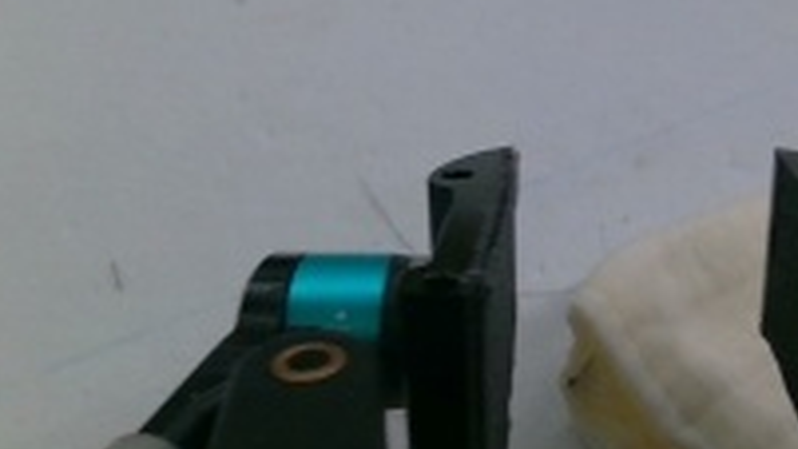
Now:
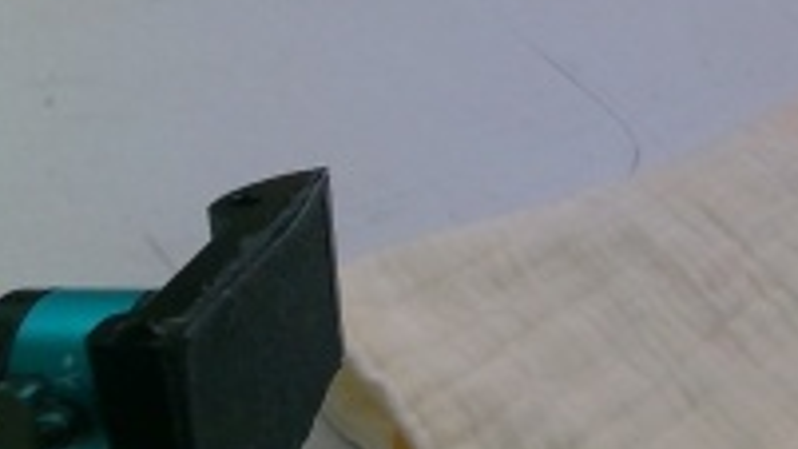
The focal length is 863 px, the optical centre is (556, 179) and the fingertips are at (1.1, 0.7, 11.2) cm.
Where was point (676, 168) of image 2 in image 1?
out of view
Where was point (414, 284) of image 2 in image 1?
[712, 284]
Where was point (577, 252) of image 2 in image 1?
out of view
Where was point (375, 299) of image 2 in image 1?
[656, 304]
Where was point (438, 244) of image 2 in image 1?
[738, 225]
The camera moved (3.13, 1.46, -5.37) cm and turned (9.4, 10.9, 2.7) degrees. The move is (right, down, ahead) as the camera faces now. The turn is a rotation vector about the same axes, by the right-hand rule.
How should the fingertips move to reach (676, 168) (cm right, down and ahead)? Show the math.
In image 1: out of view, so can't triangulate
Depth ~ 24.9 cm
Right of the camera = (x - centre x) * depth / focal length = (676 - 556) * 24.9 / 863 = 3.5 cm
Down from the camera = (y - centre y) * depth / focal length = (168 - 179) * 24.9 / 863 = -0.3 cm
From the fingertips = (right, down, depth) - fingertips = (3.5, -0.3, 24.9) - (1.1, 0.7, 11.2) = (2.4, -1.0, 13.7) cm
Is that point where the fingertips would close? no
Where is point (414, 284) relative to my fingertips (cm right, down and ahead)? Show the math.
In image 1: (712, 284)
Lens distortion: small
With the camera's turn undone = (712, 284) rotated by (-9.4, -10.9, -2.7) degrees = (556, 425)
Shift in x = 556 - 414 = 142 px
Pixels from centre = 556 - 556 = 0 px
Depth = (focal length * move right - pixels from centre * move ahead) / shift = (863 * 3.13 - 0 * (-5.37)) / 142 = (2701.19 - 0) / 142 = 2701.19 / 142 = 19.0 cm
Right of the camera = (x - centre x) * depth / focal length = (414 - 556) * 19.0 / 863 = -3.1 cm
Down from the camera = (y - centre y) * depth / focal length = (284 - 179) * 19.0 / 863 = 2.3 cm
From the fingertips = (right, down, depth) - fingertips = (-3.1, 2.3, 19.0) - (1.1, 0.7, 11.2) = (-4.2, 1.6, 7.8) cm
Is that point where the fingertips would close? no
